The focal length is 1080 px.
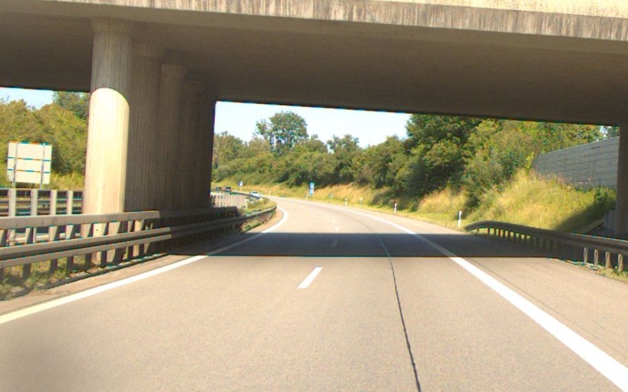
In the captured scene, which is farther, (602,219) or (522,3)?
(602,219)

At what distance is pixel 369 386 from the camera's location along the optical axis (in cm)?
907

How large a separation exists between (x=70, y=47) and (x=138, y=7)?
740 cm

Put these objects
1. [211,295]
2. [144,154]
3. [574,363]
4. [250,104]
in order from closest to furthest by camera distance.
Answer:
[574,363] < [211,295] < [144,154] < [250,104]

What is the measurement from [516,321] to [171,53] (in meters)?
19.0

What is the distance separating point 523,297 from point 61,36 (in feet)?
54.1

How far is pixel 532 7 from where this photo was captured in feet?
77.6

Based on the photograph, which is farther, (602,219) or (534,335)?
(602,219)

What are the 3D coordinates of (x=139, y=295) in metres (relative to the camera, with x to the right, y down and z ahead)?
(-2.92, 1.59, 18.55)

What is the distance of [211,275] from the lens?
76.4 ft

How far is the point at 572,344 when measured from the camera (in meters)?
11.7

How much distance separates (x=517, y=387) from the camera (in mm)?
8977

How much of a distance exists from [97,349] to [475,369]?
4.16 m

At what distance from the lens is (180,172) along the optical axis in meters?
37.3

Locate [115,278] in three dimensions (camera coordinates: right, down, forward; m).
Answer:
(-3.99, 1.60, 22.48)

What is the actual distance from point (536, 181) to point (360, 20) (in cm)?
4926

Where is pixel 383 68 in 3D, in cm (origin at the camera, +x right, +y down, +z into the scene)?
(200, -350, 3093)

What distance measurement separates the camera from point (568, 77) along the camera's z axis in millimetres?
30231

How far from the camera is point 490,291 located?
18.7 metres

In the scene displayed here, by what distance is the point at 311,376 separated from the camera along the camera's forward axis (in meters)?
9.80

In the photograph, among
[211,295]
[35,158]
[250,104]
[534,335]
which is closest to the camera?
[534,335]

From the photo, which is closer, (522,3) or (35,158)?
(522,3)

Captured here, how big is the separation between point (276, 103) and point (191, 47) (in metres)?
14.3
